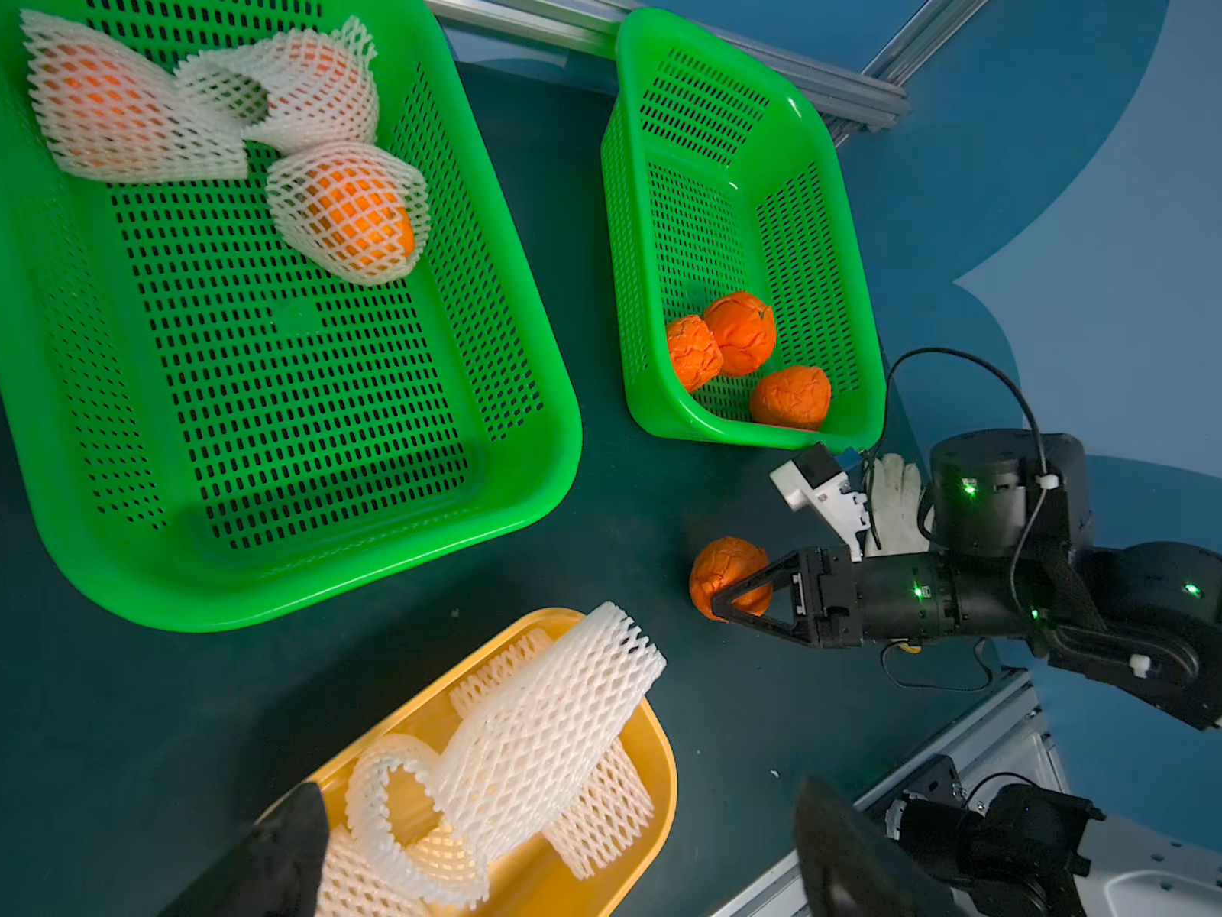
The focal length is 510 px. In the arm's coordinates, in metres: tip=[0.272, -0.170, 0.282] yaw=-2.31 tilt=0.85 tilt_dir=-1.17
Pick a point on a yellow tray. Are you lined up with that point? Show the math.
Yellow tray: at (531, 883)
Where the gripper would land, going straight down: (380, 690)
Offset right in the picture ≈ 0.105 m
Offset up in the picture ≈ -0.114 m
Picture right, in the arm's axes = (cos(yaw), sin(yaw)) = (cos(-2.31), sin(-2.31)) = (-0.674, -0.739)
Picture up, in the arm's axes = (-sin(yaw), cos(yaw)) = (0.739, -0.674)
Move = offset right × picture right + offset up × picture up = 0.105 × (-0.674, -0.739) + (-0.114) × (0.739, -0.674) = (-0.155, -0.001) m
Target = tip + move = (0.272, -0.170) + (-0.155, -0.001) = (0.117, -0.171) m
Distance to move = √((-0.155)² + (-0.001)²) = 0.155 m
Lined up (within 0.02 m)? 0.155 ≥ 0.02, so no
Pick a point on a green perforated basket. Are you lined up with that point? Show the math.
Green perforated basket: at (276, 431)
Where the gripper would land, going straight down: (380, 690)
Offset right in the picture ≈ -0.079 m
Offset up in the picture ≈ 0.150 m
Picture right, in the arm's axes = (cos(yaw), sin(yaw)) = (cos(-2.31), sin(-2.31)) = (-0.674, -0.739)
Picture up, in the arm's axes = (-sin(yaw), cos(yaw)) = (0.739, -0.674)
Move = offset right × picture right + offset up × picture up = -0.079 × (-0.674, -0.739) + 0.150 × (0.739, -0.674) = (0.164, -0.043) m
Target = tip + move = (0.272, -0.170) + (0.164, -0.043) = (0.436, -0.213) m
Distance to move = √(0.164² + (-0.043)²) = 0.170 m
Lined up (within 0.02 m)? 0.170 ≥ 0.02, so no
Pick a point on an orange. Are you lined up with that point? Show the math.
Orange: at (740, 319)
Where the gripper would land, going straight down: (380, 690)
Offset right in the picture ≈ 0.267 m
Offset up in the picture ≈ 0.283 m
Picture right, in the arm's axes = (cos(yaw), sin(yaw)) = (cos(-2.31), sin(-2.31)) = (-0.674, -0.739)
Picture up, in the arm's axes = (-sin(yaw), cos(yaw)) = (0.739, -0.674)
Move = offset right × picture right + offset up × picture up = 0.267 × (-0.674, -0.739) + 0.283 × (0.739, -0.674) = (0.029, -0.388) m
Target = tip + move = (0.272, -0.170) + (0.029, -0.388) = (0.301, -0.558) m
Distance to move = √(0.029² + (-0.388)²) = 0.389 m
Lined up (within 0.02 m)? 0.389 ≥ 0.02, so no
